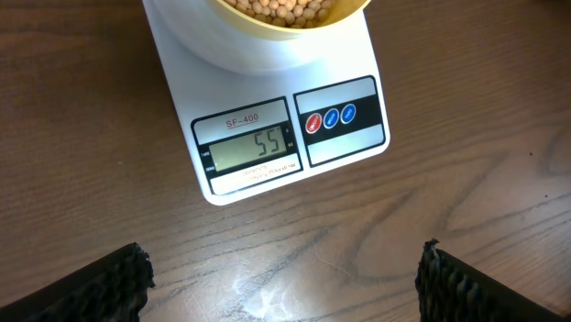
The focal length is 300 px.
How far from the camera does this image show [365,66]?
22.6 cm

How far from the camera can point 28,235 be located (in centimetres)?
19.1

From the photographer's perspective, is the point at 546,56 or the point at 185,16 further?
the point at 546,56

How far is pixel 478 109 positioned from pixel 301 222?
7.98 inches

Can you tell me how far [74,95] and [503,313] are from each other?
0.24 metres

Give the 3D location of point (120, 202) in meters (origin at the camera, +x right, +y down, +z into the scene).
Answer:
(-0.114, 0.028, 0.204)

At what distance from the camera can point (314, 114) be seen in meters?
0.22

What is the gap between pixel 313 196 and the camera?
0.24 meters

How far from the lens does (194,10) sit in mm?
164

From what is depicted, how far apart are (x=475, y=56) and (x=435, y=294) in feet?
0.89

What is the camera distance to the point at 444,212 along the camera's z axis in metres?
0.27

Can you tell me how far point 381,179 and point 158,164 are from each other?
17.9cm

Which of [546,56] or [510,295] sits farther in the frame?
[546,56]

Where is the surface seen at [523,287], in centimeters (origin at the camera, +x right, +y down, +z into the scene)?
(24.2, 12.8, 29.8)

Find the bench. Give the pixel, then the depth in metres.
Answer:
[467,206], 0.279 metres

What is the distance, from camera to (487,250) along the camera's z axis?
286 millimetres

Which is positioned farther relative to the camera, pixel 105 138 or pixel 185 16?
pixel 105 138

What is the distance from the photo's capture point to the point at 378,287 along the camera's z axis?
25.6 cm
